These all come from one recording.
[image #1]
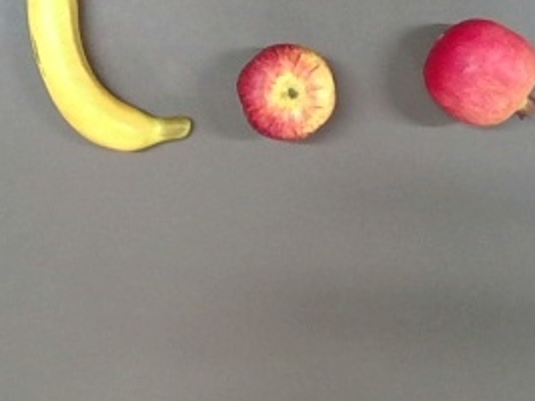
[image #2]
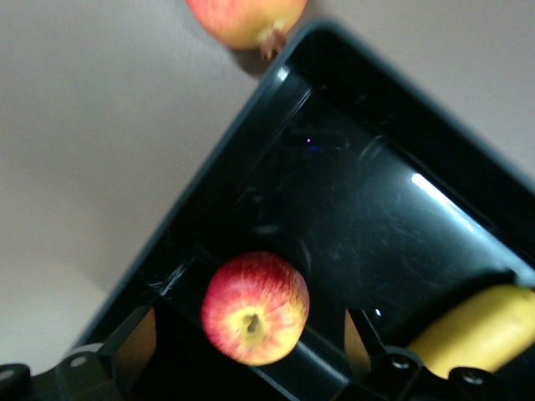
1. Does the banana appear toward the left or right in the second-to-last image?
left
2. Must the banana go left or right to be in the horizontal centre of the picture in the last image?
left
